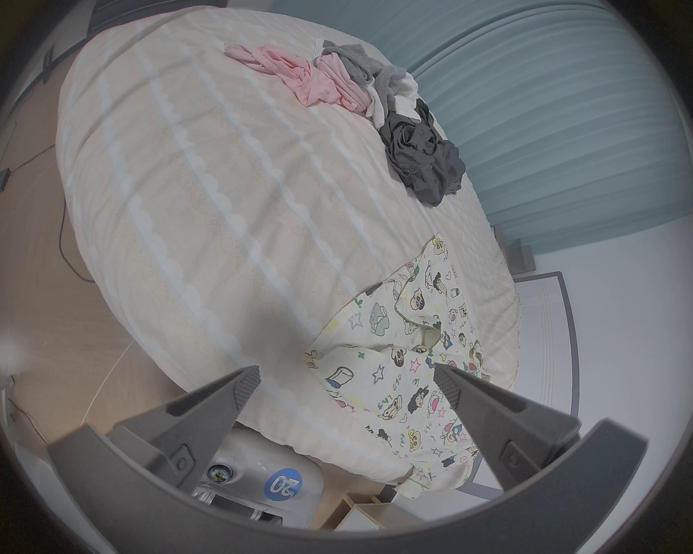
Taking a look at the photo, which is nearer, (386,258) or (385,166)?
(386,258)

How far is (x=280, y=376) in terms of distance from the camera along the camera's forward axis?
173 mm

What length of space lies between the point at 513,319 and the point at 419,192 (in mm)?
776

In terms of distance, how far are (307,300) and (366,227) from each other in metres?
0.151

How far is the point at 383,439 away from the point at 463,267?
0.525 m

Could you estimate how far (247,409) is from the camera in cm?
15.5

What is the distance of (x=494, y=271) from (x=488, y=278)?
0.147 metres

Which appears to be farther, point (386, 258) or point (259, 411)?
point (386, 258)

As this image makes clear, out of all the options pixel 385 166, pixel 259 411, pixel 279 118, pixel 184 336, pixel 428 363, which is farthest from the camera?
pixel 385 166

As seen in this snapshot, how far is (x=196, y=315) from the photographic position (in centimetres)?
13.8

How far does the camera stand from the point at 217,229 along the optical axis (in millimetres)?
159

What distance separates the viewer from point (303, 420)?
179 mm

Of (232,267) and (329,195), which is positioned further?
(329,195)

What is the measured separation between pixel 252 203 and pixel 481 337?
2.447ft

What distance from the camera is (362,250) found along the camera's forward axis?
27.4cm

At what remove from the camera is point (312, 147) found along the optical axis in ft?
0.812

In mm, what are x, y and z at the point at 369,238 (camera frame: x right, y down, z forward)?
(37, -61, 287)

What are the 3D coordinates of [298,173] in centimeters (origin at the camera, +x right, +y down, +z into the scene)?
(-6.3, -14.0, 22.6)

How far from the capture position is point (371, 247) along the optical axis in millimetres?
287

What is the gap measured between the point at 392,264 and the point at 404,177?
222 millimetres

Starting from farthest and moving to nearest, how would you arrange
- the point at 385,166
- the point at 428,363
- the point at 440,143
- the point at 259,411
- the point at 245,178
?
the point at 440,143, the point at 385,166, the point at 428,363, the point at 245,178, the point at 259,411

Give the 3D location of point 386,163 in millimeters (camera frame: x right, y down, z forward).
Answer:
(89, -248, 365)

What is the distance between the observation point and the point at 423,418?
0.280 m
